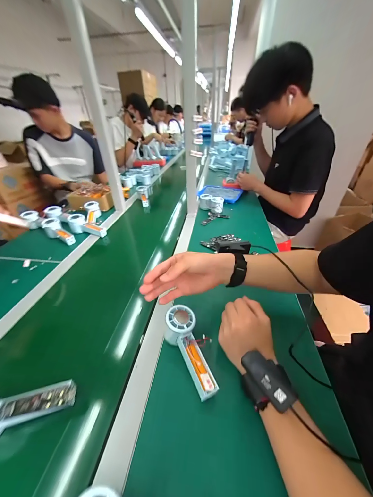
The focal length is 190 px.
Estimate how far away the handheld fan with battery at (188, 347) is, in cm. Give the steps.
Opposite edges: (172, 306), (203, 401)
Physical span ≈ 18.1 cm
Span in pixels = √((203 - 172)² + (401 - 306)²) = 100 px
Distance from the camera = focal length · physical span / span in pixels = 190 · 18.1 / 100 = 34.4 cm
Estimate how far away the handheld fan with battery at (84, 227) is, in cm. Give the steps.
Opposite edges: (67, 222), (105, 228)
Physical span ≈ 15.4 cm
Span in pixels = √((105 - 67)² + (228 - 222)²) = 38 px
Distance from the camera = focal length · physical span / span in pixels = 190 · 15.4 / 38 = 77.0 cm
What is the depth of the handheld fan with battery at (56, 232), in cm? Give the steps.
Opposite edges: (44, 218), (70, 245)
Physical span ≈ 14.2 cm
Span in pixels = √((70 - 44)² + (245 - 218)²) = 37 px
Distance from the camera = focal length · physical span / span in pixels = 190 · 14.2 / 37 = 72.9 cm
